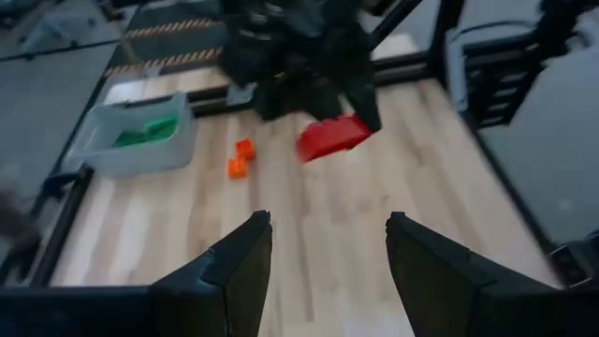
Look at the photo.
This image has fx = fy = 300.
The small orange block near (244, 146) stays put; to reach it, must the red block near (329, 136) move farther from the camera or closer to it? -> farther
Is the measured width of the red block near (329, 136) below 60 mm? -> Yes
